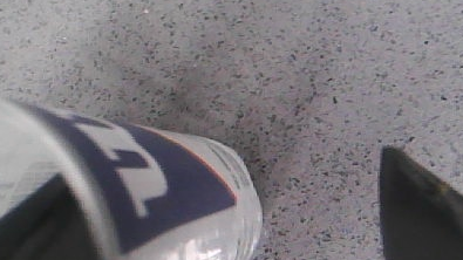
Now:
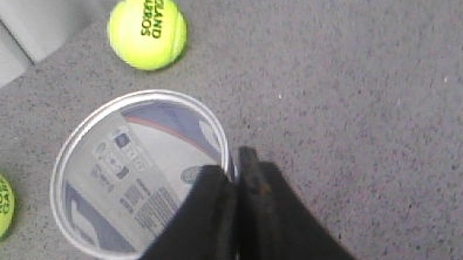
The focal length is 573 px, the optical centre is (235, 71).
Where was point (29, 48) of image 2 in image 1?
out of view
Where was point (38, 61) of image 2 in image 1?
out of view
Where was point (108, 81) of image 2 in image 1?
out of view
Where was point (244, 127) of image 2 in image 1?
out of view
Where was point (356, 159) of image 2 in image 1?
out of view
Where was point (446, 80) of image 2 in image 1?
out of view
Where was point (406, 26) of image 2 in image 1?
out of view
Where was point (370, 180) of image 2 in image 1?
[366, 16]
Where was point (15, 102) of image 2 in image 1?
out of view
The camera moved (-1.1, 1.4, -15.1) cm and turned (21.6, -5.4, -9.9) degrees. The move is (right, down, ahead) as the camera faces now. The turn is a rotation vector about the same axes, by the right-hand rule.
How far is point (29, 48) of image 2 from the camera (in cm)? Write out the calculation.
In image 1: out of view, so can't triangulate
Depth by eye ≈ 54.7 cm
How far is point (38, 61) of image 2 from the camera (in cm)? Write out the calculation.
In image 1: out of view, so can't triangulate
Depth by eye ≈ 55.9 cm
